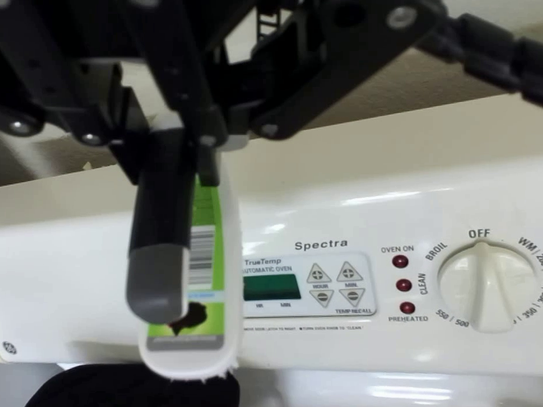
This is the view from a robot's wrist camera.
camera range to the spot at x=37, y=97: 9.8 centimeters
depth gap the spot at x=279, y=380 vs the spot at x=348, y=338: 15.0 centimeters
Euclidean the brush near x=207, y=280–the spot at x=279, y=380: 33.4 centimeters
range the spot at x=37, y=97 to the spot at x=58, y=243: 26.9 centimeters
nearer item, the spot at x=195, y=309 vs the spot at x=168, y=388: The spot at x=195, y=309
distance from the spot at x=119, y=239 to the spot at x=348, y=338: 18.2 centimeters
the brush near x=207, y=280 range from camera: 15.7 centimeters
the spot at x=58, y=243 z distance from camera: 33.4 centimeters
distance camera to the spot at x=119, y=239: 31.6 centimeters
